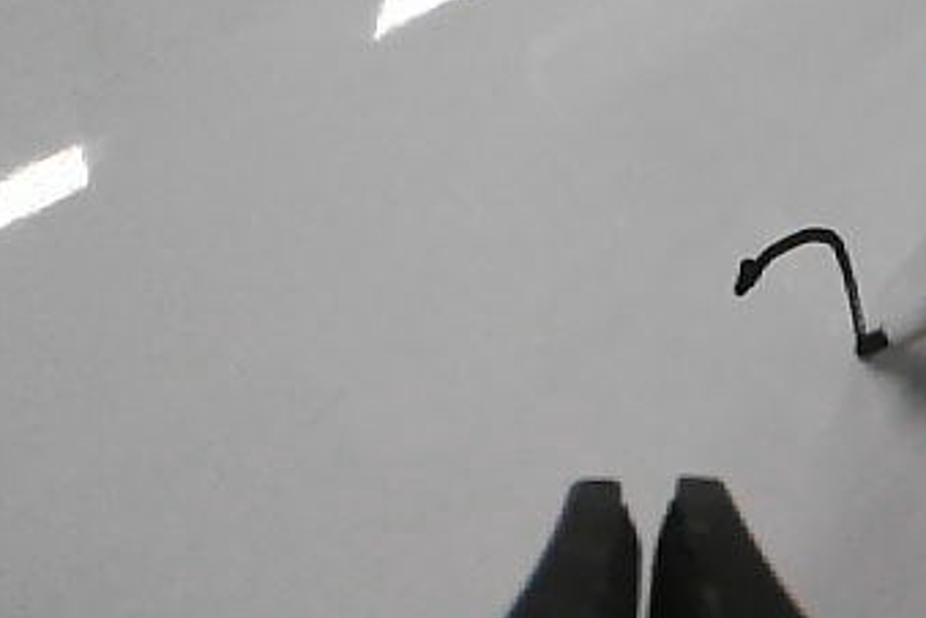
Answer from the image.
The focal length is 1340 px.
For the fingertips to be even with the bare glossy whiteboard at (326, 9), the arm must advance 5 inches.
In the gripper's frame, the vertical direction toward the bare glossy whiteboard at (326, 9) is up.
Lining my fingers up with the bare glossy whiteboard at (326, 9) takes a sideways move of 2 inches left.
